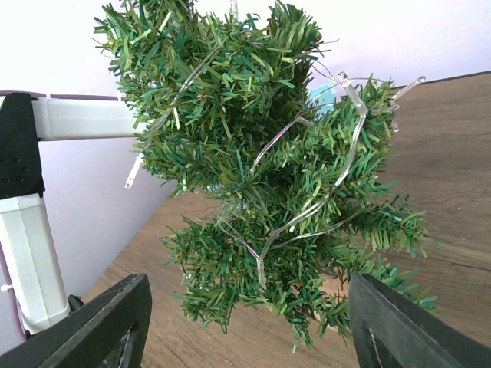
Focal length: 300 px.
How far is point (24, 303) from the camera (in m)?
0.403
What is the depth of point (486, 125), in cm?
45.7
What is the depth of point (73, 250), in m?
0.743
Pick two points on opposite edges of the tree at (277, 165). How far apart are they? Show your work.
True span ≈ 18.9 cm
Endpoints: (230, 16), (328, 325)
Apparent span = sqrt((328 - 230)^2 + (325 - 16)^2) = 324 px
